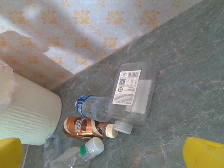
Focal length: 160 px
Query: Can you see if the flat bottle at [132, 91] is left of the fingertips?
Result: No
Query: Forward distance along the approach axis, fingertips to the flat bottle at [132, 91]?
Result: Ignoring sideways offset, the flat bottle at [132, 91] is ahead of the fingertips along the gripper's pointing direction by 25 centimetres.
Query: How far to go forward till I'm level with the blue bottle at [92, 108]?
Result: Measured along the approach axis, the fingertips are short of the blue bottle at [92, 108] by 26 centimetres.
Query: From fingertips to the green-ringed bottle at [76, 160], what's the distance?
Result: The separation between the fingertips and the green-ringed bottle at [76, 160] measures 34 centimetres.
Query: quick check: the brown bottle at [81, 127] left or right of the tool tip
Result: To bring the tool in line with the brown bottle at [81, 127], nudge it left.
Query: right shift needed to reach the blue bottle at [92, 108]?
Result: No
